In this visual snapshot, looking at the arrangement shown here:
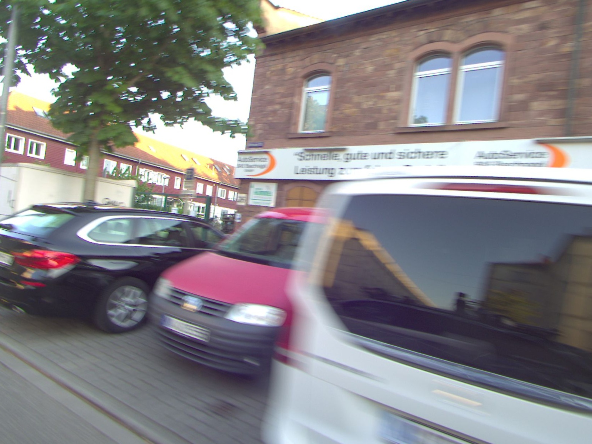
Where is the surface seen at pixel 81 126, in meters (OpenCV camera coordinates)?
(-4.22, -1.81, 7.23)

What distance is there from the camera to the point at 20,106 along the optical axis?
28261 mm

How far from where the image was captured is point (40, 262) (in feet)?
12.1

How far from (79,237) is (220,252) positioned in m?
1.53

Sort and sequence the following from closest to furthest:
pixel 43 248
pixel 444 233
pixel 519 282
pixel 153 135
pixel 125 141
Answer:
pixel 519 282
pixel 444 233
pixel 43 248
pixel 125 141
pixel 153 135

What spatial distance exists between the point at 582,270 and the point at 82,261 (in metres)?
4.21

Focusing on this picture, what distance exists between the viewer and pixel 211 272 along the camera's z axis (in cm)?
375

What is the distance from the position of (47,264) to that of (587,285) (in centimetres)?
420

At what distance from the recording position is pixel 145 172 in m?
36.2

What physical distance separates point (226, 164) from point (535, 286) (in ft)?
171

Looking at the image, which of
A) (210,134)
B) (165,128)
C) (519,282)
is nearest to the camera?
(519,282)

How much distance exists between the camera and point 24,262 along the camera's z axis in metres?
3.78

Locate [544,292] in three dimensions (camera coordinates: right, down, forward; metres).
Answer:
(0.91, 0.25, 1.33)

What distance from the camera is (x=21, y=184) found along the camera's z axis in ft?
24.5

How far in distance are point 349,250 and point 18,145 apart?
36.5 metres

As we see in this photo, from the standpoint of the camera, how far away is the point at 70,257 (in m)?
3.89

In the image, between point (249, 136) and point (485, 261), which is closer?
point (485, 261)

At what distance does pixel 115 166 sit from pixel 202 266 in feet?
109

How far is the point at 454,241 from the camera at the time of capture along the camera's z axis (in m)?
1.53

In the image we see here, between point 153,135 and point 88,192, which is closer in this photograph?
point 88,192

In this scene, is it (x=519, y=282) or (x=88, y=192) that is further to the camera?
(x=88, y=192)

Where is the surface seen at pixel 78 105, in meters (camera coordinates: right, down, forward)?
(-4.50, -2.32, 7.61)

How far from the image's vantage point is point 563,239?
4.49 ft
